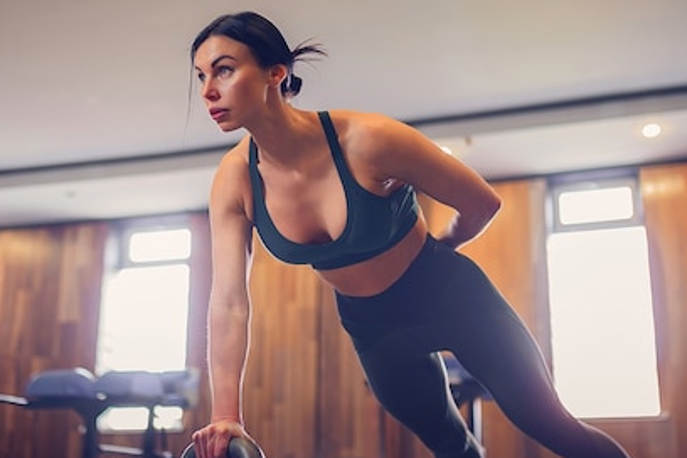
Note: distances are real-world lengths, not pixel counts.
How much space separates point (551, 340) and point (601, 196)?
1040 millimetres

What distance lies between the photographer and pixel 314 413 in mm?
6269

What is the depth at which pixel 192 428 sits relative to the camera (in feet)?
21.3

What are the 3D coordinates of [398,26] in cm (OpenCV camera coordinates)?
(27, -99, 462)

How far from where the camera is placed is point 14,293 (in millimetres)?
7175

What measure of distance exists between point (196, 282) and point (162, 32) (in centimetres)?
255

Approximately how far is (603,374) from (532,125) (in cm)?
165

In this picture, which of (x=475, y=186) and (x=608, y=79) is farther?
(x=608, y=79)

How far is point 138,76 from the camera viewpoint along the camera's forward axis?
16.9 feet

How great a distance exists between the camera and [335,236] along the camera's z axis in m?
1.81

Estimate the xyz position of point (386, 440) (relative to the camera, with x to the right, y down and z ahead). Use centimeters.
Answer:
(28, 137, 605)

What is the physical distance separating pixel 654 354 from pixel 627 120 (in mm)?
1491

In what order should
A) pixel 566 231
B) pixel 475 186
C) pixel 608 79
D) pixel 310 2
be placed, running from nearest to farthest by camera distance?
1. pixel 475 186
2. pixel 310 2
3. pixel 608 79
4. pixel 566 231

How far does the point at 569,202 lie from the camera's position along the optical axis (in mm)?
6306

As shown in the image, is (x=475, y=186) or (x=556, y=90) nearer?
(x=475, y=186)

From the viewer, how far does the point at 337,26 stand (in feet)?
15.1

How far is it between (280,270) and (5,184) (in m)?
2.02

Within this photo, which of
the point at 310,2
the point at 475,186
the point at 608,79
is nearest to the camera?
the point at 475,186

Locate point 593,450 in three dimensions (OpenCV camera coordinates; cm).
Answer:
(53, 47, 198)

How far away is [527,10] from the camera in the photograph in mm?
4485

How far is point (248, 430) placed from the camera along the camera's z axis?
6.35 m

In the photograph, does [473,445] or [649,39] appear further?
[649,39]

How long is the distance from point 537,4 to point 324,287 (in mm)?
2737
